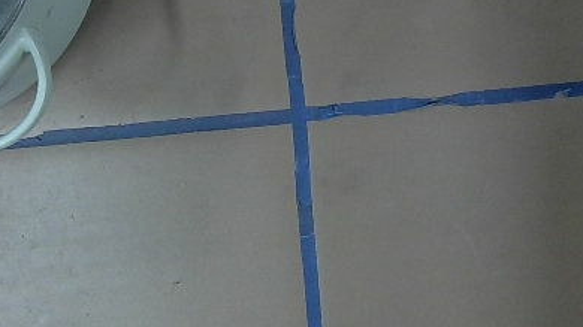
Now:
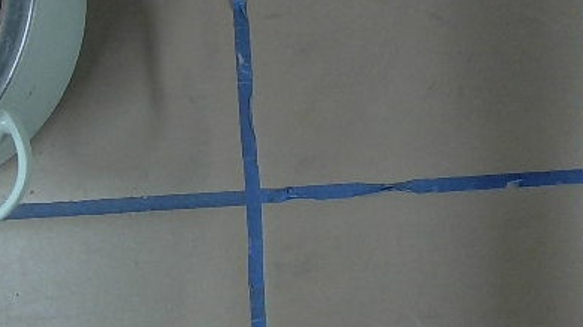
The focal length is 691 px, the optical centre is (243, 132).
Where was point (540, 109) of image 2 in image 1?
out of view
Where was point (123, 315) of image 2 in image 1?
[175, 234]
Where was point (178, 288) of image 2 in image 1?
[228, 207]
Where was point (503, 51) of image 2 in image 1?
out of view
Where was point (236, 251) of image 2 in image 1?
[284, 169]
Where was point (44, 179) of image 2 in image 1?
[93, 104]
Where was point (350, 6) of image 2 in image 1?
out of view
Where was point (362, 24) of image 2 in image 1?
out of view
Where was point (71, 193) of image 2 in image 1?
[119, 116]
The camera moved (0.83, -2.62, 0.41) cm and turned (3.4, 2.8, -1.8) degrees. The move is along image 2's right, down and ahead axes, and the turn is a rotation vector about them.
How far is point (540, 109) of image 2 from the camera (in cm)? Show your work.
Match in image 1: out of view, so can't triangulate
Depth ≈ 46.6 cm
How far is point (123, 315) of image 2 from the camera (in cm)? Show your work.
Match in image 1: (175, 234)
Lens distortion: small
With the camera's turn undone = (175, 234) rotated by (-3.4, -2.8, 1.8) degrees = (136, 274)
Disparity in y = 274 - 315 = -41 px
Pixels from centre = 274 - 132 = 142 px
Depth = (focal length × move down - pixels from centre × move ahead) / disparity = (691 × (-2.62) - 142 × 0.41) / (-41) = (-1810.42 - 58.22) / (-41) = -1868.64 / (-41) = 45.6 cm
